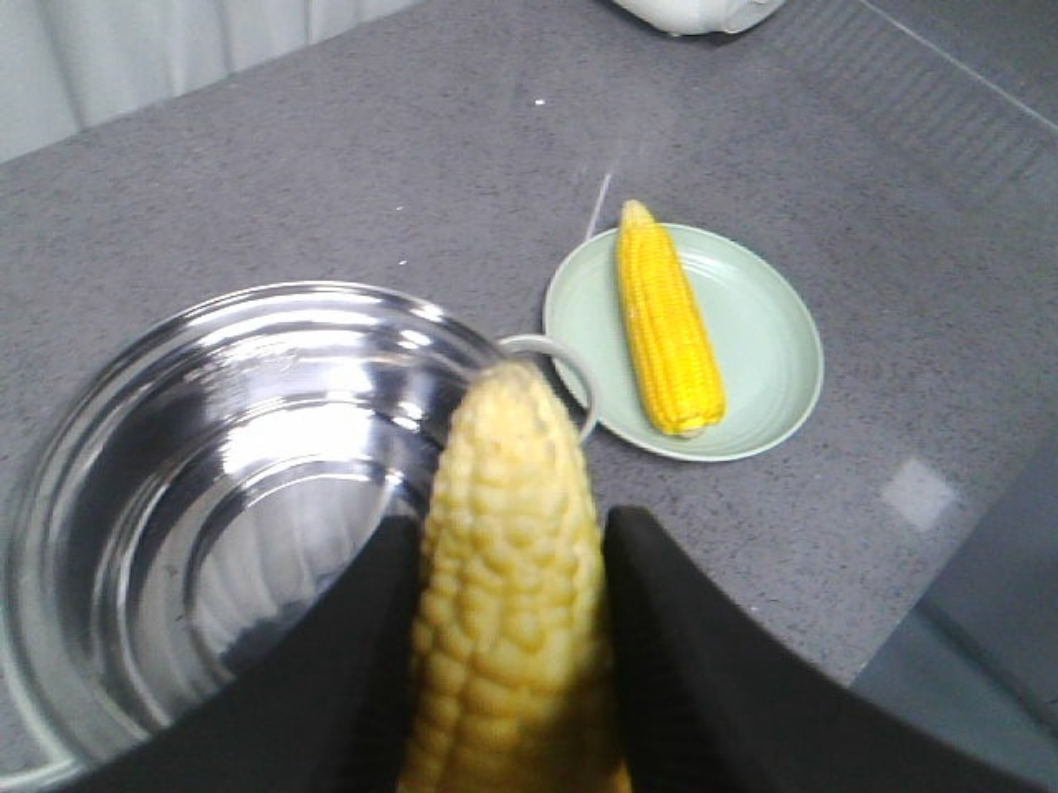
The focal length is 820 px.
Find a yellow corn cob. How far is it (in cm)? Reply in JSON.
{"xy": [681, 389], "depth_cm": 51.0}
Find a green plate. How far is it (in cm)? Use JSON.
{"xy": [762, 329], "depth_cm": 58.9}
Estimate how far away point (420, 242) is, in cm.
59.7
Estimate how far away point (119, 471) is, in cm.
36.9
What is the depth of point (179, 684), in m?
0.376
